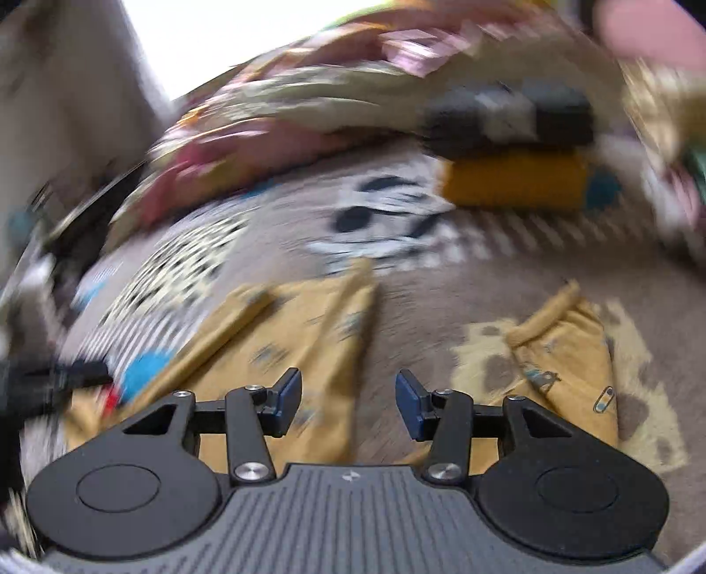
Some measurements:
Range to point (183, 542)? Around 35 mm.
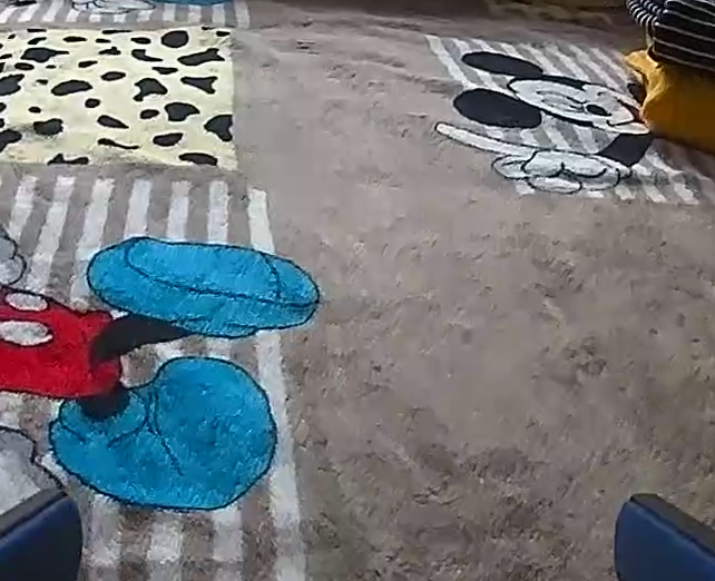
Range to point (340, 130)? Around 562 mm.
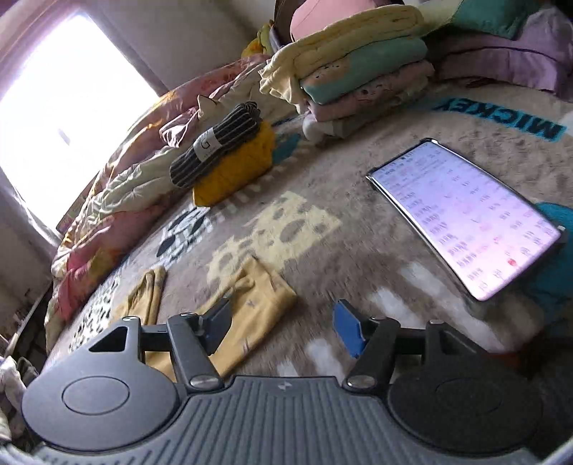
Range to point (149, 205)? Around 752 mm.
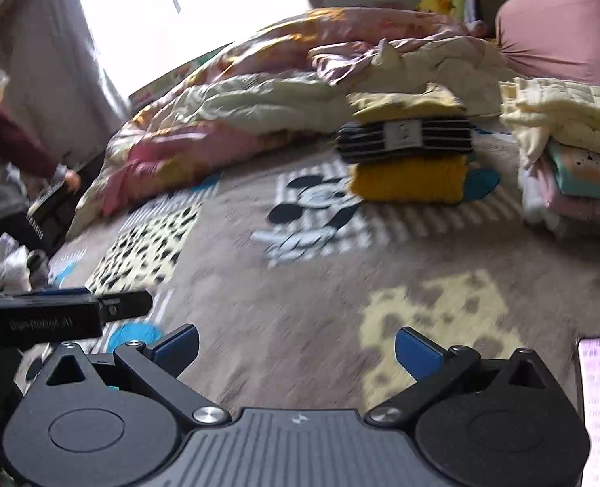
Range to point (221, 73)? Around 902 mm.
